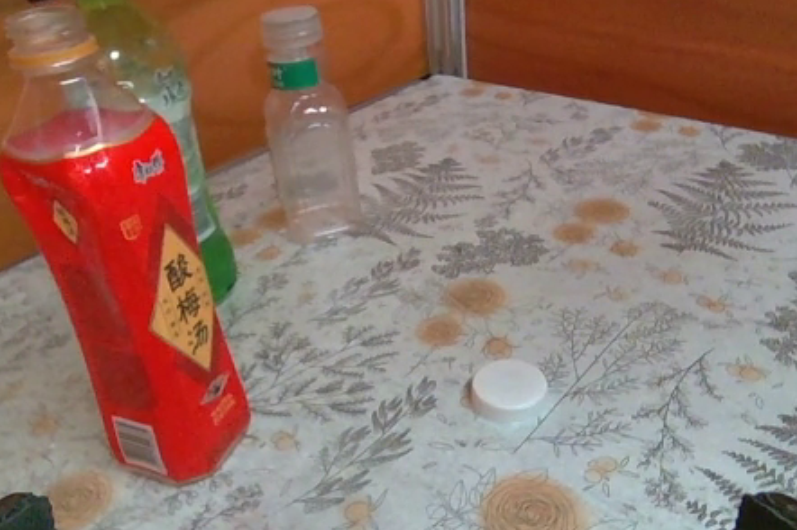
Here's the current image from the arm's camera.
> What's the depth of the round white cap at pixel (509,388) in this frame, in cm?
Around 36.8 cm.
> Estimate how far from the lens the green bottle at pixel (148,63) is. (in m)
0.384 m from the camera.
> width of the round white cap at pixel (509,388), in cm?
Approximately 3.8 cm.
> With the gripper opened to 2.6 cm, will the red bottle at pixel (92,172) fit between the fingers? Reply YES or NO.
NO
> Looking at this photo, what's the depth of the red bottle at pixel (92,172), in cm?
It's 25.5 cm away.
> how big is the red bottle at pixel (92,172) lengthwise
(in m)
Around 0.215 m long.
